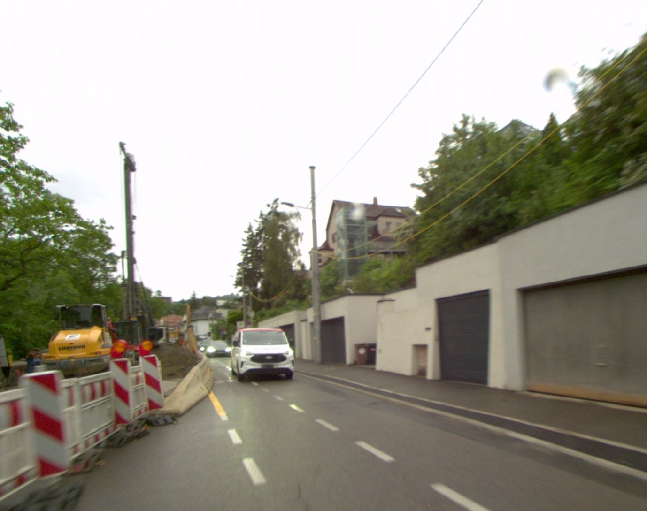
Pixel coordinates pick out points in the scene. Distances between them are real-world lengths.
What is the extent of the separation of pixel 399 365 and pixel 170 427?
26.7ft

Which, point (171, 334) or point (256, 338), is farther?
point (171, 334)

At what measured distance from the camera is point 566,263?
24.4 ft

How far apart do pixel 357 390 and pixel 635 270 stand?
7.48 meters

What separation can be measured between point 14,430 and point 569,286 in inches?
322

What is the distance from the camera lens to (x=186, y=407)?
9.41m

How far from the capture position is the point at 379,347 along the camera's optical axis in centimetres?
1551

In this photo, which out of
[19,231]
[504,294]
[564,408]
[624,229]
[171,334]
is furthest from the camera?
[171,334]

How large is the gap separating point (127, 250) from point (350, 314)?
3917cm

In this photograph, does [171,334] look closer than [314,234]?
No

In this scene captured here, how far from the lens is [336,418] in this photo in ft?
26.6

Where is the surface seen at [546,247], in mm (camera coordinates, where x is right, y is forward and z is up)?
(4370, 7968, 174)

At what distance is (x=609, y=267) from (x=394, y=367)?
8867 millimetres

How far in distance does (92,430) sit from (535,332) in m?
8.07

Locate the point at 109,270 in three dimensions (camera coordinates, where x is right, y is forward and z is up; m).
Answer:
(-24.27, 53.77, -2.10)

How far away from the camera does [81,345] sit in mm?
15926

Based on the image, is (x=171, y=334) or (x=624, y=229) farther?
(x=171, y=334)

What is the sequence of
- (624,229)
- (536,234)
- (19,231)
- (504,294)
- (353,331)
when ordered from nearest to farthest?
(624,229) → (536,234) → (504,294) → (353,331) → (19,231)

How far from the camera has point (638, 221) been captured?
6.15 m

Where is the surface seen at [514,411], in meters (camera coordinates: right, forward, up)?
(3.56, 7.19, -2.85)

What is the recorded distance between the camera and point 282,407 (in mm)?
9729

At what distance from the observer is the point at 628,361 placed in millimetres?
6178

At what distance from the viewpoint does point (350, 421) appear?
302 inches
